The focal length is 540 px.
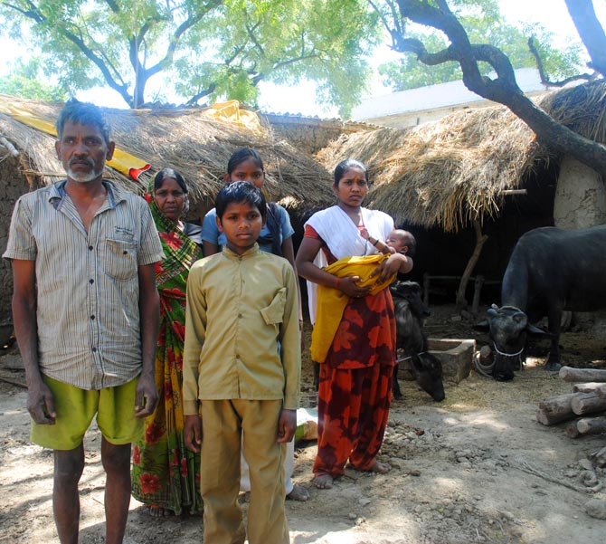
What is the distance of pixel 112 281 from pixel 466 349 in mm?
4567

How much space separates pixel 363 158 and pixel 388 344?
22.8ft

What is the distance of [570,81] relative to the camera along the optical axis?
789cm

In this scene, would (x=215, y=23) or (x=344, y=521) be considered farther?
(x=215, y=23)

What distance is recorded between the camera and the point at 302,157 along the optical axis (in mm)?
8789

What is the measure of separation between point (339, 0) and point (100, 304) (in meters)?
10.8

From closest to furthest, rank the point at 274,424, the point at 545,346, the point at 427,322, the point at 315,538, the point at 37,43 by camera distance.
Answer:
the point at 274,424
the point at 315,538
the point at 545,346
the point at 427,322
the point at 37,43

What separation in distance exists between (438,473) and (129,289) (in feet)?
7.19

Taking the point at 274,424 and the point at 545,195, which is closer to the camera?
the point at 274,424

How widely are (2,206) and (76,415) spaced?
18.3ft

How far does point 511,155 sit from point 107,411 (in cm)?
688

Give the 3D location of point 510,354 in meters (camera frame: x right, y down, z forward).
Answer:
(2.19, 0.87, 5.75)

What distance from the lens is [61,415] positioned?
2033 mm

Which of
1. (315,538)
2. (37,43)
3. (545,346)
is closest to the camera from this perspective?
(315,538)

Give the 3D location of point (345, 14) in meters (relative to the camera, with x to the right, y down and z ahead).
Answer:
(0.99, -5.89, 12.48)

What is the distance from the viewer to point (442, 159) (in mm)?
8141

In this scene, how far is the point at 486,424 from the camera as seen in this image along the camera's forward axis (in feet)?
13.8

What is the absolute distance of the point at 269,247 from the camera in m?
2.85

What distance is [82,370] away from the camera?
2.00 m

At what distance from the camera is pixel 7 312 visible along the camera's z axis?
273 inches

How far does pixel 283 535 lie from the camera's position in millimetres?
2170

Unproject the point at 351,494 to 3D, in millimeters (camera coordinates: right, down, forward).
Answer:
(270, 1241, 3035)

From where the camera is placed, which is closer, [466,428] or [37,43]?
[466,428]
